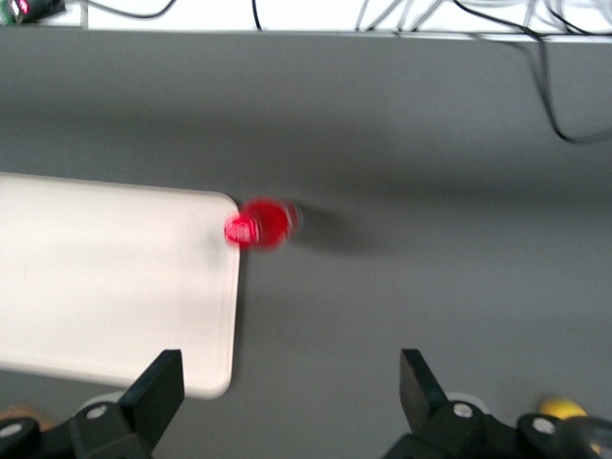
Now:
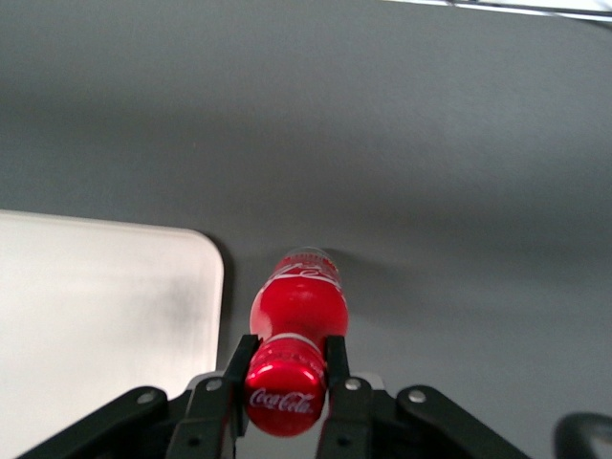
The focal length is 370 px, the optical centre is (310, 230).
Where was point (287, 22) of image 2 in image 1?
[282, 52]
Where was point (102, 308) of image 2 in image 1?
[163, 246]
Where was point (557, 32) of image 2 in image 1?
[476, 50]
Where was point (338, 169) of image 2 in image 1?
[317, 152]
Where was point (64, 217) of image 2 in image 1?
[140, 185]
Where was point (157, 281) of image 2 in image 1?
[198, 228]
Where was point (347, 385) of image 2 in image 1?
on the gripper
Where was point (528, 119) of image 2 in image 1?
[455, 113]
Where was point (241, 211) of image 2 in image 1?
[252, 181]
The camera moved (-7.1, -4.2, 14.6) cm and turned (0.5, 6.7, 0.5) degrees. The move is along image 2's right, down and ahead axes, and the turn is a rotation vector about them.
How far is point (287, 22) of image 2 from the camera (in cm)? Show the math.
Match in image 1: (282, 52)
Lens distortion: small
Without the rotation = (282, 52) rotated by (-0.5, -6.7, -0.5) degrees = (237, 54)
Parallax in x = 237 − 287 = -50 px
Pixels from centre = 237 − 310 = -73 px
Depth = (focal length × move right − pixels from centre × move ahead) / parallax = (370 × (-7.1) − (-73) × 14.6) / (-50) = (-2627 − (-1065.8)) / (-50) = -1561.2 / (-50) = 31.2 cm
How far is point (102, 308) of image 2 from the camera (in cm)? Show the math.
Match in image 1: (163, 246)
Lens distortion: small
Without the rotation = (163, 246) rotated by (-0.5, -6.7, -0.5) degrees = (110, 252)
Parallax in y = 252 − 308 = -56 px
Pixels from centre = 252 − 230 = 22 px
Depth = (focal length × move down − pixels from centre × move ahead) / parallax = (370 × (-4.2) − 22 × 14.6) / (-56) = (-1554 − 321.2) / (-56) = -1875.2 / (-56) = 33.5 cm
